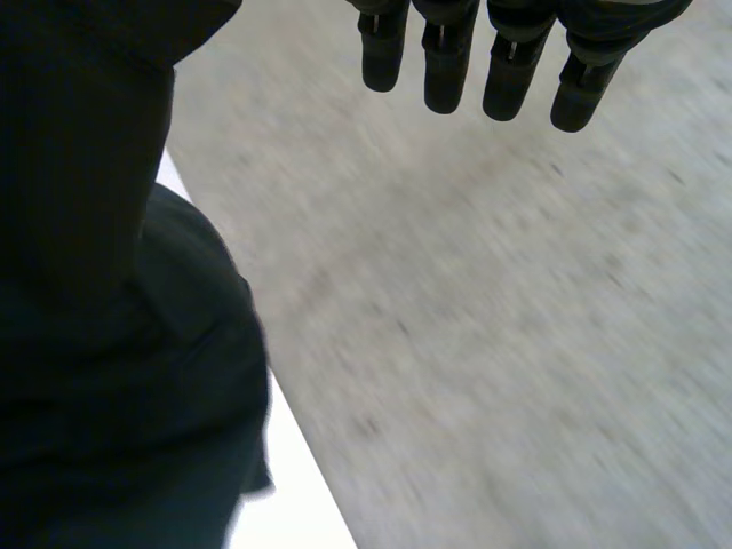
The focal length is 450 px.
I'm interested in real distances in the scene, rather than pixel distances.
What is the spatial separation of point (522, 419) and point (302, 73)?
1.865ft

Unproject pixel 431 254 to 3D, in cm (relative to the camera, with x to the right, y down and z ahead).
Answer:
(8.5, -2.0, 55.2)

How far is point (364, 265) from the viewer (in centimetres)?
57.2

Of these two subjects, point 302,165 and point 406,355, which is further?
point 302,165

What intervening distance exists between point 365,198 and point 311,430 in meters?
0.299

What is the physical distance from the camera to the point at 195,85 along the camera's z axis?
2.449 feet

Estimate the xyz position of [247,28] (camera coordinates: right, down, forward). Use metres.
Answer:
(-0.191, -0.406, 0.748)

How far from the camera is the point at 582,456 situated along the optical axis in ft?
1.474

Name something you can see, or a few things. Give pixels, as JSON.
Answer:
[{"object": "dark cloth", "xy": [138, 435]}]

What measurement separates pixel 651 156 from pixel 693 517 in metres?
0.373

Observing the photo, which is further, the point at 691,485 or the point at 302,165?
the point at 302,165

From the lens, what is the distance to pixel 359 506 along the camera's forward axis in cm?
49.4

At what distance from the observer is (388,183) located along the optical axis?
595mm

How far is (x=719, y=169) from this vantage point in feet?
1.599

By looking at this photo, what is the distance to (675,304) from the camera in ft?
1.521

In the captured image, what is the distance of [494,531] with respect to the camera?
452 millimetres

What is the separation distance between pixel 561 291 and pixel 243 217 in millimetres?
428

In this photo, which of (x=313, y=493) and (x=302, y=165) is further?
(x=302, y=165)
